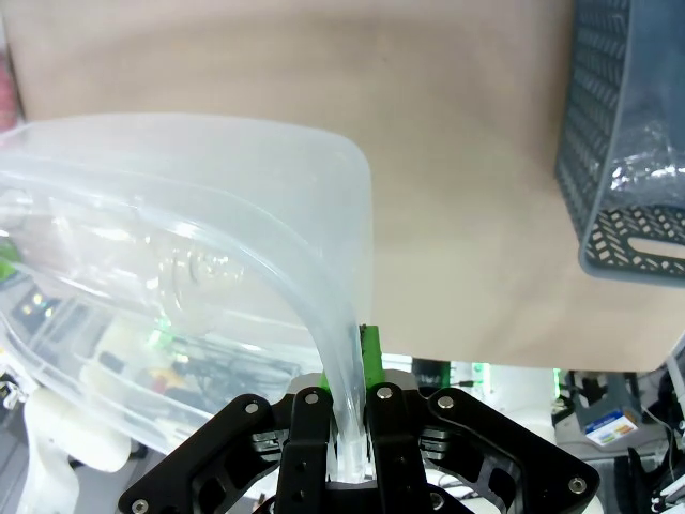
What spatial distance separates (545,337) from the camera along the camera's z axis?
0.46m

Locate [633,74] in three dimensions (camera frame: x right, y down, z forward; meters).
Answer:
(0.254, -0.167, 0.244)

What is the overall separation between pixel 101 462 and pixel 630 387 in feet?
6.29

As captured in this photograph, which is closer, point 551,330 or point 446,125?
point 446,125

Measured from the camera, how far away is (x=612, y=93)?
7.35 inches

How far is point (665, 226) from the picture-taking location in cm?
28.1

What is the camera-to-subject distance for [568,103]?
0.906 feet

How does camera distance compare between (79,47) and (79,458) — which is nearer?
(79,47)

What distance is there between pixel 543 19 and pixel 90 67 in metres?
0.46

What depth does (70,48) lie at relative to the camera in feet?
1.07

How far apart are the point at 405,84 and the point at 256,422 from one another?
0.30 metres

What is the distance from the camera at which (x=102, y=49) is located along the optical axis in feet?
1.07

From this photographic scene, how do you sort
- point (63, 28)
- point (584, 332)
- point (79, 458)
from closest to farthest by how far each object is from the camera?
point (63, 28), point (584, 332), point (79, 458)

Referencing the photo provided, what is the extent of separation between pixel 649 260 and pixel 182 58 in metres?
0.46

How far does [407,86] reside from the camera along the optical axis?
0.31 metres

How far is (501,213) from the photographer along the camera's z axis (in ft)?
1.20

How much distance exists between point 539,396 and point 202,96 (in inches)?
25.65

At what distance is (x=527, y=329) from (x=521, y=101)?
0.29 m

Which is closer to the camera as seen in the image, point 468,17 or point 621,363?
point 468,17

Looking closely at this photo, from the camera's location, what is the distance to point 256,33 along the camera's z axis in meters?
0.30

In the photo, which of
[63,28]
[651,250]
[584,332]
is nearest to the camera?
[651,250]

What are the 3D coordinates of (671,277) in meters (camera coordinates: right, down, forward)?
(0.262, 0.010, 0.232)

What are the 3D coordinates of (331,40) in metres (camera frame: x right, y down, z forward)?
(-0.010, -0.191, 0.295)
